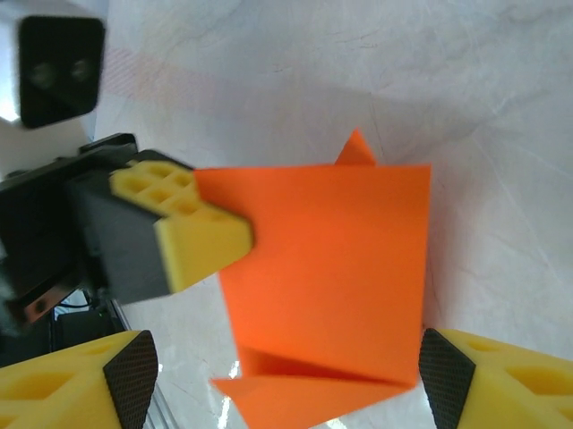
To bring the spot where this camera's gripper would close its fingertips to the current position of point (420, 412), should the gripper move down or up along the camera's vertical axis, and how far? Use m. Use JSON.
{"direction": "down", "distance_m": 0.050}

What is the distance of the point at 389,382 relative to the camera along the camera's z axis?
0.154m

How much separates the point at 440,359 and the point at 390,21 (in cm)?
15.2

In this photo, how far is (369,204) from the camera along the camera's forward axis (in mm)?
132

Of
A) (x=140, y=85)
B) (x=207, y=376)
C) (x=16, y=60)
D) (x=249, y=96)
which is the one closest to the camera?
(x=16, y=60)

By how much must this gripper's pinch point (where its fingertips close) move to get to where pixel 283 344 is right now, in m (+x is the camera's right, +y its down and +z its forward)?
(-0.001, 0.028, 0.079)

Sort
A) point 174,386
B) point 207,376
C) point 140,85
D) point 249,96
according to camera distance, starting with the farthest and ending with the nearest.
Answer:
1. point 140,85
2. point 174,386
3. point 207,376
4. point 249,96

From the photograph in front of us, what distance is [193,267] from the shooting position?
14.4 cm

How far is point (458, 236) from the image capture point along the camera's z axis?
140mm

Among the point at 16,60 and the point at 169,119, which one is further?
the point at 169,119

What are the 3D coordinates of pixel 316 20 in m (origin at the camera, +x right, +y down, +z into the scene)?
(0.020, -0.115, 0.205)

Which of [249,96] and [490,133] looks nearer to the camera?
[490,133]

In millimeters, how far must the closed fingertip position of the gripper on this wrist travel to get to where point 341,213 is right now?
61

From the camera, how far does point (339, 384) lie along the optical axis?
0.541 ft

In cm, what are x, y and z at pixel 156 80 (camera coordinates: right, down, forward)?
(-14.6, -15.6, 40.5)

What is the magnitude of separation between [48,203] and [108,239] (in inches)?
1.11

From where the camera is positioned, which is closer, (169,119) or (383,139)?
(383,139)

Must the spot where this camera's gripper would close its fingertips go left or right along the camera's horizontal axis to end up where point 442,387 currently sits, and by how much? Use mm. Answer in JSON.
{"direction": "right", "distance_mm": 36}

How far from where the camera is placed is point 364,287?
0.145 metres

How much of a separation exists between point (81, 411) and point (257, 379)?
135 mm

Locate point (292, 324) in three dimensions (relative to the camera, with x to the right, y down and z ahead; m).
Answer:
(0.005, 0.051, 0.165)

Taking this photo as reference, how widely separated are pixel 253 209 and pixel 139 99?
1.231ft

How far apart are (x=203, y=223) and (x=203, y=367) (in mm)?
209

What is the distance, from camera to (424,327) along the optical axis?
0.495ft

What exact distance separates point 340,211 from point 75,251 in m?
0.119

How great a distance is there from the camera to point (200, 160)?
12.37 inches

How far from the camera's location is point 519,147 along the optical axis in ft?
0.409
